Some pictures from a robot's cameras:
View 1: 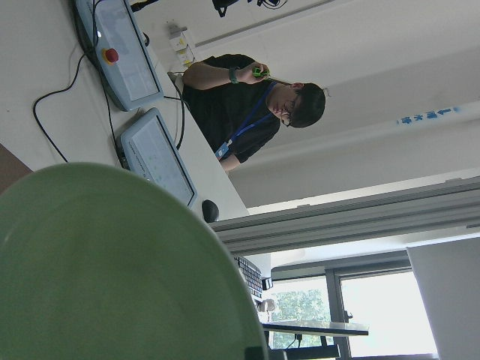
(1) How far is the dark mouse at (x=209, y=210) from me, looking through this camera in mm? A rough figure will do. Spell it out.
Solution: One thousand one hundred eighty-one millimetres
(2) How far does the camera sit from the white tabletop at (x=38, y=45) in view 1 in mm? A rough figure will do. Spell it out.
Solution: Six hundred forty-five millimetres
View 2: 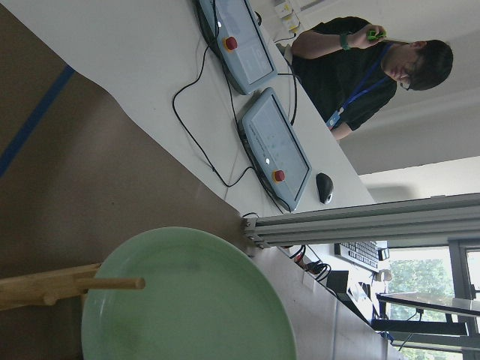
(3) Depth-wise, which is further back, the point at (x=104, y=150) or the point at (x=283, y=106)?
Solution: The point at (x=283, y=106)
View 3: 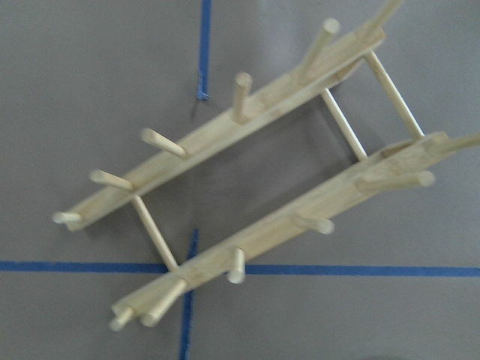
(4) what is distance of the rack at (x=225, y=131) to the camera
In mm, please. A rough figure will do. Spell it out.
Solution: Three hundred four millimetres
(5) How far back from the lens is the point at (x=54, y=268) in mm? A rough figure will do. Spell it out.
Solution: Three hundred thirty-nine millimetres
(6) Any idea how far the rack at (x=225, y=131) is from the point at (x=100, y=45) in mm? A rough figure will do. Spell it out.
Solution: One hundred seventy-two millimetres
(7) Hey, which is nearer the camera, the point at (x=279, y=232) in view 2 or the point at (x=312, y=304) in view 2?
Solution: The point at (x=279, y=232) in view 2
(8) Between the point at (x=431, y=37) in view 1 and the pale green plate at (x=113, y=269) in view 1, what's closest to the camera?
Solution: The pale green plate at (x=113, y=269) in view 1
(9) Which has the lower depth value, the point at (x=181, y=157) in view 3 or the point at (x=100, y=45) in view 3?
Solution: The point at (x=181, y=157) in view 3
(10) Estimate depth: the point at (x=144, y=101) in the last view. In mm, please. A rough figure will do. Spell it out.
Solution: Three hundred fifty-six millimetres
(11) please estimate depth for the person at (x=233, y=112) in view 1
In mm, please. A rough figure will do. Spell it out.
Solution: One thousand six hundred fifteen millimetres
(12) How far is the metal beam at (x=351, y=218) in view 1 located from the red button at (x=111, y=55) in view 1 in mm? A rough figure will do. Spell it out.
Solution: Six hundred twenty-eight millimetres
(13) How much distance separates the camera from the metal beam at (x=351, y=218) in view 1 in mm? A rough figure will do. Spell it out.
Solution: Four hundred forty-eight millimetres
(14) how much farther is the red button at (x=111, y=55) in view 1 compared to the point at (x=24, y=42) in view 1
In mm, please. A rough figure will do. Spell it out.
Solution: One hundred fifty-four millimetres
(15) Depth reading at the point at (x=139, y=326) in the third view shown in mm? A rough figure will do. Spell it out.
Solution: Three hundred forty millimetres
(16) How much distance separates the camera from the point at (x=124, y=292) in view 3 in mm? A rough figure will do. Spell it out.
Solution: Three hundred forty-one millimetres
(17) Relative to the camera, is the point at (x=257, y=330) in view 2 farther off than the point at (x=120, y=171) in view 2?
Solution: No
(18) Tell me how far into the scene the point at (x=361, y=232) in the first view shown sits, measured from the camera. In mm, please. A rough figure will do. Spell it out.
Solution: Four hundred seventy-three millimetres
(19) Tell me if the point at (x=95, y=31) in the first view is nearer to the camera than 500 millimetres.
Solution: No
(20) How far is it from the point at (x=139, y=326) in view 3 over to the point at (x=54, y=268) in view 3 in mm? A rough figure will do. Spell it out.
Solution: One hundred millimetres
